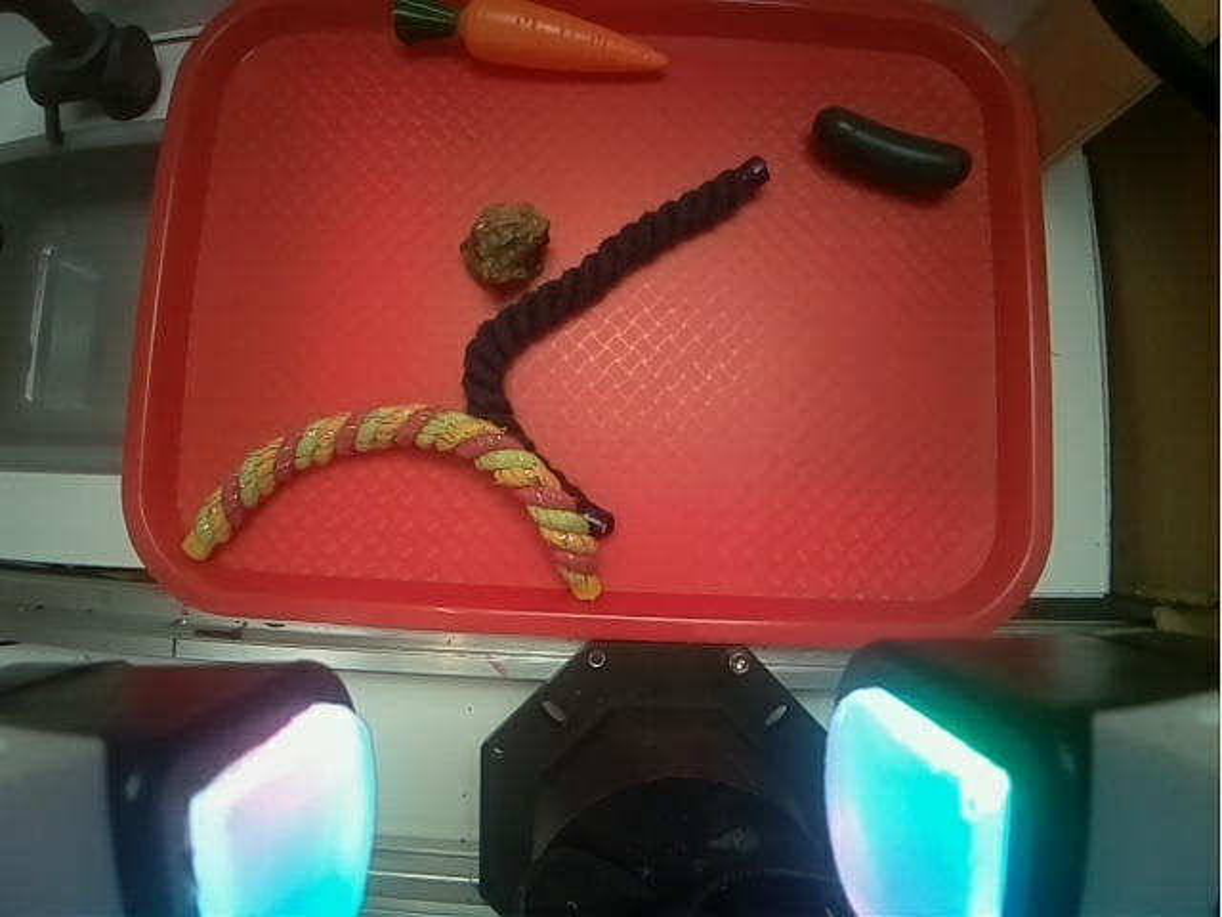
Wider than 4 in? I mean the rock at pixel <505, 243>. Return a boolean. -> False
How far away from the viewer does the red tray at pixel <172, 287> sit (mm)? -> 290 mm
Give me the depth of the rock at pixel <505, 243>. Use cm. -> 26.2 cm
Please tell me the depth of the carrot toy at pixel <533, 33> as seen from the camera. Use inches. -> 11.0 in
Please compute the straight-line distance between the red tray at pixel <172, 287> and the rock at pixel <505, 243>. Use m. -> 0.166 m
